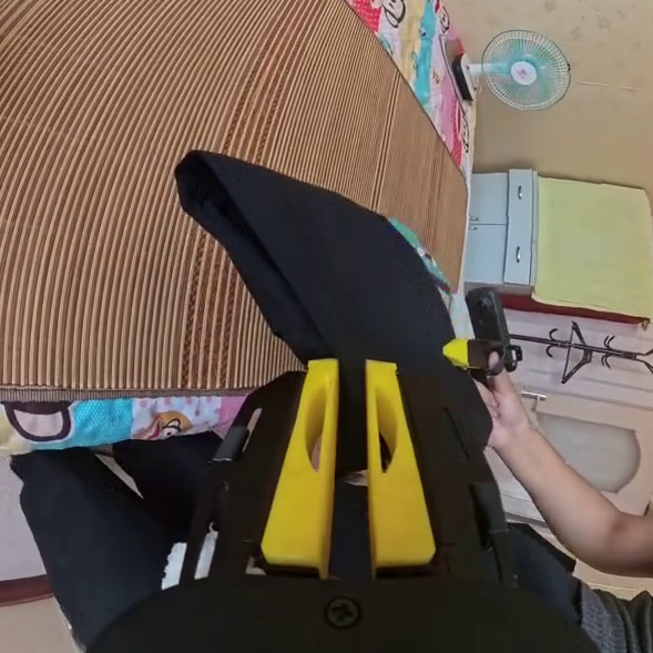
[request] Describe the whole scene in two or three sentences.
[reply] A gripper with yellow jaws holds a piece of black fabric beside a bed covered with a brown slatted mat over colourful bedding. A person's arm reaches in from the right, with another black and yellow device by the hand. In the background are a fan, a white cabinet, a yellow cloth and a dark rack with hooks.
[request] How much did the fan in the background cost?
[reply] The photo can't show what the fan cost, so I can't tell.
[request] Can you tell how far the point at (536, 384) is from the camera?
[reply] 189 centimeters.
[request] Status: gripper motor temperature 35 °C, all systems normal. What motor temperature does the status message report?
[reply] The status message reports a gripper motor temperature of 35 °C.
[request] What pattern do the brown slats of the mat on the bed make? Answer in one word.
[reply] Stripes
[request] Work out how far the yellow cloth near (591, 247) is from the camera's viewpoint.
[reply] 151 centimeters.
